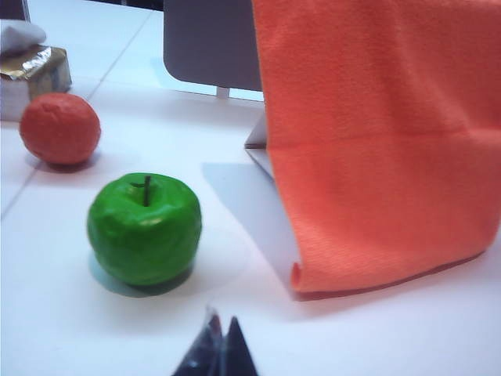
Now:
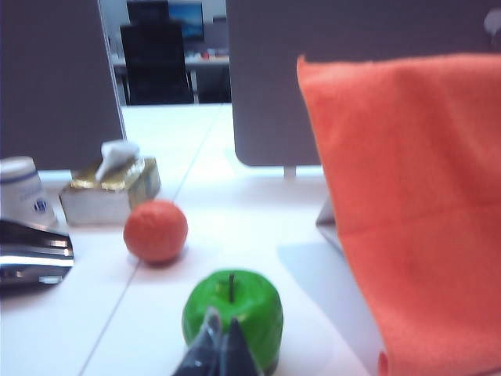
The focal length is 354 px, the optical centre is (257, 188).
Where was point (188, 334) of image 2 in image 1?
[92, 234]
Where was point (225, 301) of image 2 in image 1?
[138, 204]
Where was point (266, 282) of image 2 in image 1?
[186, 188]
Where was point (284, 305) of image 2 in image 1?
[204, 216]
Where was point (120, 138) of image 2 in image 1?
[22, 19]
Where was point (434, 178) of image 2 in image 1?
[369, 102]
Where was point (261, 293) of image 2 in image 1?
[180, 198]
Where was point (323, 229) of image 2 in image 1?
[252, 151]
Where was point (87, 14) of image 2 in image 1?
out of view
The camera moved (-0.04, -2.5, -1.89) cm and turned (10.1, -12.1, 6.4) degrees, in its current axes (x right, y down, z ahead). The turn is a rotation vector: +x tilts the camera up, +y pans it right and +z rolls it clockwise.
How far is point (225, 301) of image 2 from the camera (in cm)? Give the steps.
In image 1: (138, 204)
Lens distortion: small
Corrected for the turn = (138, 204) rotated by (-10.1, 12.1, -6.4) degrees = (221, 275)
Parallax in y = 275 - 301 = -26 px
Pixels from centre = 275 - 188 = 87 px
Depth = (focal length * move down - pixels from centre * move ahead) / parallax = (354 * (-2.5) - 87 * (-1.89)) / (-26) = (-885 - (-164.43)) / (-26) = -720.57 / (-26) = 27.7 cm
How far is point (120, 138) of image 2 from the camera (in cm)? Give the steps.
In image 1: (22, 19)
Lens distortion: small
Corrected for the turn = (22, 19) rotated by (-10.1, 12.1, -6.4) degrees = (116, 122)
Parallax in y = 122 - 138 = -16 px
Pixels from centre = 122 - 188 = -66 px
Depth = (focal length * move down - pixels from centre * move ahead) / parallax = (354 * (-2.5) - (-66) * (-1.89)) / (-16) = (-885 - 124.74) / (-16) = -1009.74 / (-16) = 63.1 cm
